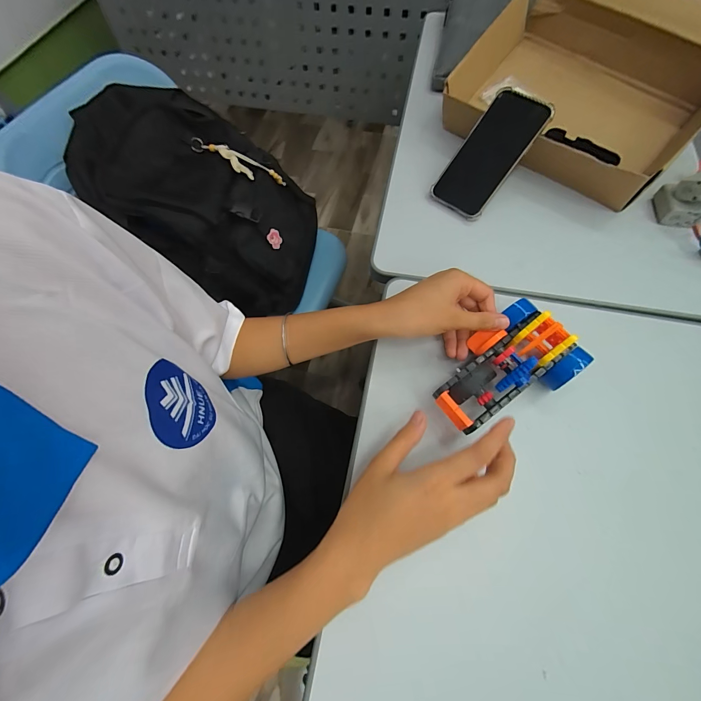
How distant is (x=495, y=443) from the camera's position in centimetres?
24.8

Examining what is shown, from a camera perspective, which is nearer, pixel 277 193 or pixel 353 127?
pixel 277 193

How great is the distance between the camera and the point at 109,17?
1.028 m

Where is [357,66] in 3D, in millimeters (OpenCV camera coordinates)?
(22, -874, 994)

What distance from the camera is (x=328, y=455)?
441mm

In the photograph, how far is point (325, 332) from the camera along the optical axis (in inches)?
13.75

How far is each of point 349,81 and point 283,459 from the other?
3.800ft

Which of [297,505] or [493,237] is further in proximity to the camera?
[493,237]

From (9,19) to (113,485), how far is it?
173.7 cm

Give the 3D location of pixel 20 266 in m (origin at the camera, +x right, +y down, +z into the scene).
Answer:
(-0.162, -0.041, 0.159)

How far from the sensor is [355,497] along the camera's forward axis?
26.1 centimetres

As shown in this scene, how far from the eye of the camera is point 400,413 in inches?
13.51

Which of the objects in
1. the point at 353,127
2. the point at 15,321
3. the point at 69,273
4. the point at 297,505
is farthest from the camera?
the point at 353,127

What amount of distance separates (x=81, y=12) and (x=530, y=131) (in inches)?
57.87

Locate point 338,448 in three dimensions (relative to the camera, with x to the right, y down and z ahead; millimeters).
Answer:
(-16, 136, 447)

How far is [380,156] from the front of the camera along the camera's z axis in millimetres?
1438

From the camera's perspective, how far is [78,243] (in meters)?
0.186

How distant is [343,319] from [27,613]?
280 mm

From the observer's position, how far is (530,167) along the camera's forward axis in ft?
1.514

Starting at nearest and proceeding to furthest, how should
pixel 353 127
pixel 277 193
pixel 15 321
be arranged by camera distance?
1. pixel 15 321
2. pixel 277 193
3. pixel 353 127

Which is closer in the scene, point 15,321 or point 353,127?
point 15,321

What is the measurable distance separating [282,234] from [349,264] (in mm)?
590

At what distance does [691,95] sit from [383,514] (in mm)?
701
